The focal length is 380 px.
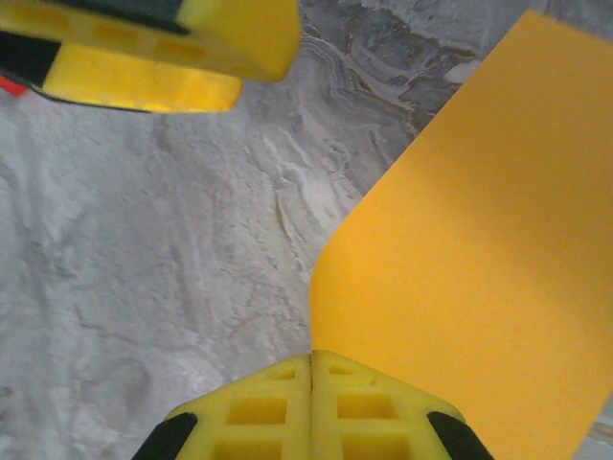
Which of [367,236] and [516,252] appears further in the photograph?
[367,236]

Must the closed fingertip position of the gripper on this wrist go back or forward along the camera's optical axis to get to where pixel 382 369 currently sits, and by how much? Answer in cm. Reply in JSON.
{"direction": "forward", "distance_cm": 4.6}

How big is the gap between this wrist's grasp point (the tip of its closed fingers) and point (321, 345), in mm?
59

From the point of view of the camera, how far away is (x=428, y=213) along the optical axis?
155 millimetres

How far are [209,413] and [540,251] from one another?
5.06 inches

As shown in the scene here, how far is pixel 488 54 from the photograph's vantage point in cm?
17.9

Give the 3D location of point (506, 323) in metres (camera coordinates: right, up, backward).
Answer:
(0.071, -0.033, -0.132)

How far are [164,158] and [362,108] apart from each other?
11.4 cm

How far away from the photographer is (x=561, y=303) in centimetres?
13.0

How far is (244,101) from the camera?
8.33 inches

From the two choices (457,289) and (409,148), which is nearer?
(457,289)

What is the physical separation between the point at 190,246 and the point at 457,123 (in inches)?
5.47

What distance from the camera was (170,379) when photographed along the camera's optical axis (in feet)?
0.54

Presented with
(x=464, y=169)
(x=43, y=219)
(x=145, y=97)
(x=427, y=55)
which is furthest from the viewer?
(x=43, y=219)

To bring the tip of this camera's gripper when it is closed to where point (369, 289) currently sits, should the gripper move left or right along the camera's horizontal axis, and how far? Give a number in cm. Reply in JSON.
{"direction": "right", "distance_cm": 2.4}

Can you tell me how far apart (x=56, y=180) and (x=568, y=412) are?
0.927 feet

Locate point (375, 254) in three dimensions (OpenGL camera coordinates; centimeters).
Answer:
(2.9, -1.0, -15.7)

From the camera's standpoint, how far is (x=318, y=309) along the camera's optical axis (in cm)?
15.7

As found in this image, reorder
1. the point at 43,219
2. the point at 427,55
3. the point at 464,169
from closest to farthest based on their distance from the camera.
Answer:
the point at 464,169 → the point at 427,55 → the point at 43,219

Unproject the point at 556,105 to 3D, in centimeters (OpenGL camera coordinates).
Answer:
(10.4, 5.2, -15.4)

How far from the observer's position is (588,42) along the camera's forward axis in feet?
0.53

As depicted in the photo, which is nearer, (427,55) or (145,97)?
(145,97)

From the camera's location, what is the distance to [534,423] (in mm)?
121

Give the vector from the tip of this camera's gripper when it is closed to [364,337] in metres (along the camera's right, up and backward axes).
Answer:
(0.021, -0.007, -0.053)

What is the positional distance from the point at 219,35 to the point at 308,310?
115mm

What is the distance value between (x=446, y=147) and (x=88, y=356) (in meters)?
0.20

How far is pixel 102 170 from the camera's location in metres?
0.22
